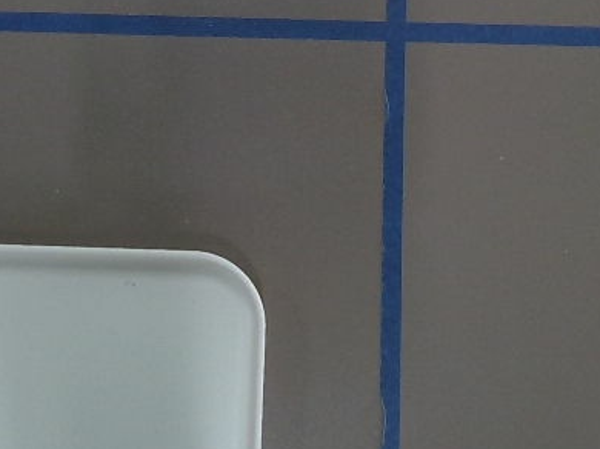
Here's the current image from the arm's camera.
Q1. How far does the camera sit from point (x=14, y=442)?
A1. 33.9 centimeters

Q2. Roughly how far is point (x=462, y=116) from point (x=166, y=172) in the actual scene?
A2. 14.9 centimeters

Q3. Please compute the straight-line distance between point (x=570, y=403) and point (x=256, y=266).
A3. 16.7 centimeters

